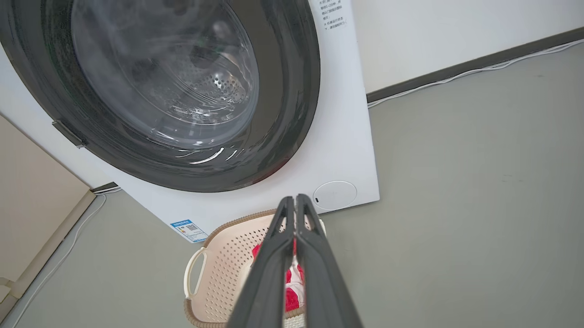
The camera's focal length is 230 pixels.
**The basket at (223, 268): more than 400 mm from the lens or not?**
Yes.

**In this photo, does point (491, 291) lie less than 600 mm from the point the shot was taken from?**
Yes.

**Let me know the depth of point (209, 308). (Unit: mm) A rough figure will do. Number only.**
482

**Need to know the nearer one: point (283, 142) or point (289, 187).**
point (283, 142)

